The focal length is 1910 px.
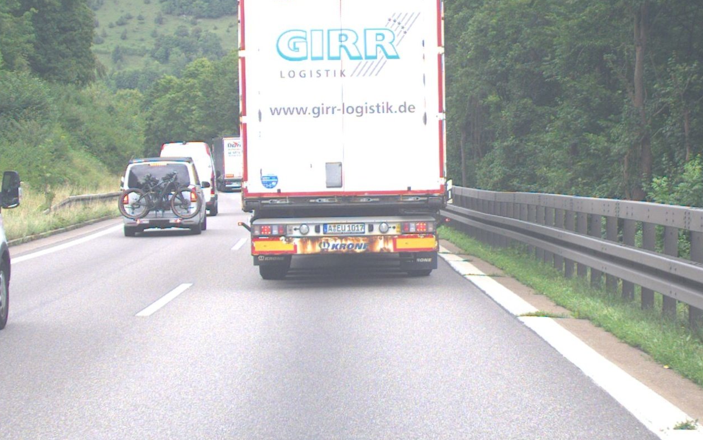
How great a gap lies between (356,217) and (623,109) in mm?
22767

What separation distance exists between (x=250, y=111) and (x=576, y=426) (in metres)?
12.1

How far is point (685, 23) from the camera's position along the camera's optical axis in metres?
46.7

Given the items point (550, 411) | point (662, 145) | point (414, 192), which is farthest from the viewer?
point (662, 145)

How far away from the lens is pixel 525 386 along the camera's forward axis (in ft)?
44.0

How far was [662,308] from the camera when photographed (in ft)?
62.4

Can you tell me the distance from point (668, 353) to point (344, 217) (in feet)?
38.8

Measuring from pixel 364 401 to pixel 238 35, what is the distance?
11.0 metres

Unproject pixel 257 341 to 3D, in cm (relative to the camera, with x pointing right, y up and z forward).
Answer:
(-84, -108, 1712)

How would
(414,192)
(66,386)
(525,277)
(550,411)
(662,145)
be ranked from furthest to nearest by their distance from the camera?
(662,145)
(525,277)
(414,192)
(66,386)
(550,411)

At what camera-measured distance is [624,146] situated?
44.8 meters

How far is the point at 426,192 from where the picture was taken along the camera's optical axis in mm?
22946

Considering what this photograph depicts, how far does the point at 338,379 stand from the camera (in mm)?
13981

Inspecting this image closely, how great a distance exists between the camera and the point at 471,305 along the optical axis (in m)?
21.1

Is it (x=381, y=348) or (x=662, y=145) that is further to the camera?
(x=662, y=145)

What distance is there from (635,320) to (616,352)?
206cm

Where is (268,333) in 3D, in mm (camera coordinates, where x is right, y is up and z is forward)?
(-783, -1054, 17936)

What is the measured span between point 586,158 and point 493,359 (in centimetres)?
3425

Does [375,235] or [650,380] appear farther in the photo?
[375,235]

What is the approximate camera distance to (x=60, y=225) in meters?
49.1

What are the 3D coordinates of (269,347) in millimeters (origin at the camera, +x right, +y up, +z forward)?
(-716, -1094, 16604)

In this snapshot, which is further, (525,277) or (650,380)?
(525,277)

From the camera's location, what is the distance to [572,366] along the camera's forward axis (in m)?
14.7
